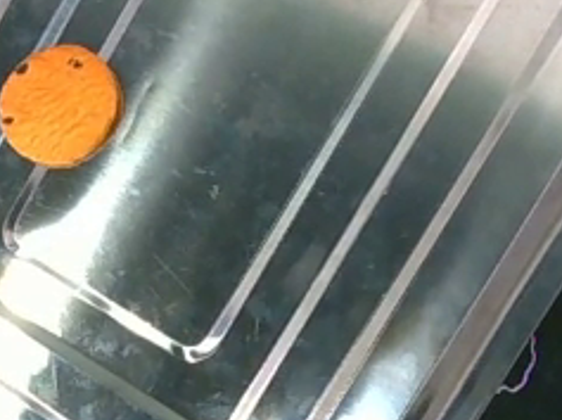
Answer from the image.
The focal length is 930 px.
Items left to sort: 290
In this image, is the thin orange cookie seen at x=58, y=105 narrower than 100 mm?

Yes.

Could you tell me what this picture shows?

A round orange disc with a few dark spots, which looks like a cookie, rests on a shiny, ridged metal surface.

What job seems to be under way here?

Possibly picking or placing a cookie-like disc

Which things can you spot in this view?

Orange disc, ridged metal tray, thin purplish strand

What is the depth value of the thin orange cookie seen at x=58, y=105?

324 mm.

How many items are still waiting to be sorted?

There are 290 items left to sort.

